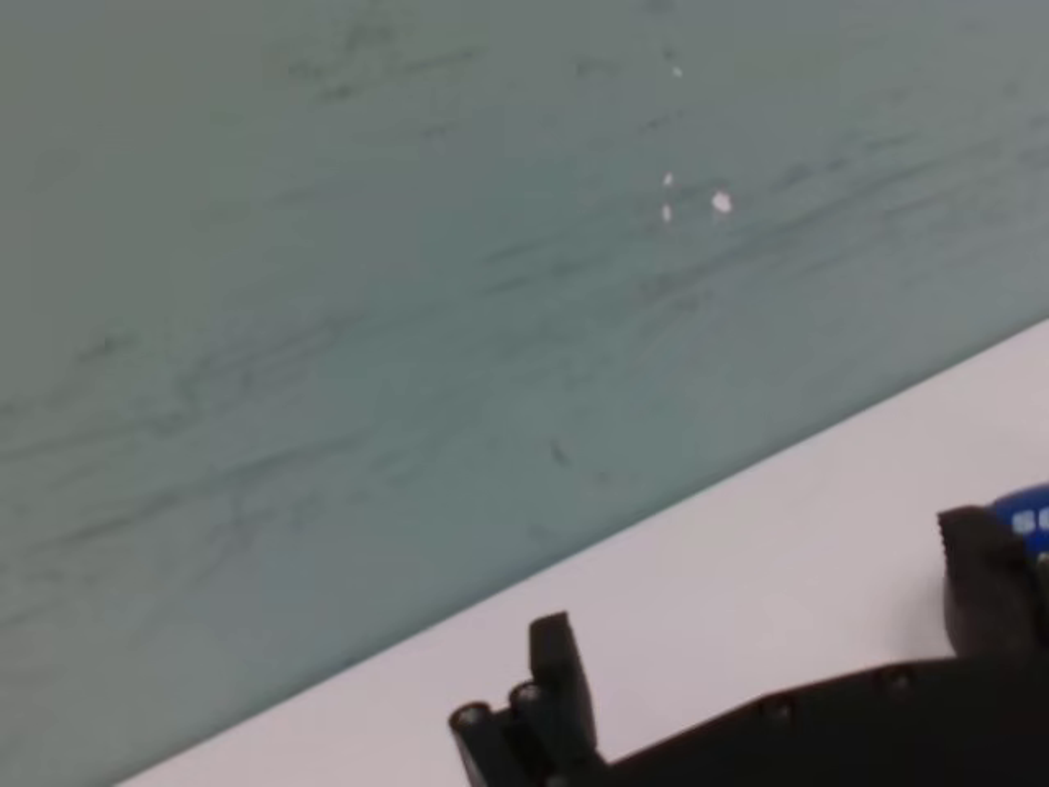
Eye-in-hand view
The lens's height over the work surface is 23.4 cm.
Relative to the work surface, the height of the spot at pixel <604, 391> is 6.4 cm.
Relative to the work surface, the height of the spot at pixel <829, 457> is 0.0 cm.
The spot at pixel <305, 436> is 10.1 cm above the work surface.
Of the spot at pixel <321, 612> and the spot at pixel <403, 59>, the spot at pixel <403, 59> is higher.
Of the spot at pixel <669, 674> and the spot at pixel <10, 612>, the spot at pixel <10, 612> is higher.
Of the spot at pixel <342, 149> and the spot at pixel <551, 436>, the spot at pixel <551, 436> is lower.
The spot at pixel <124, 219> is 19.9 cm above the work surface.
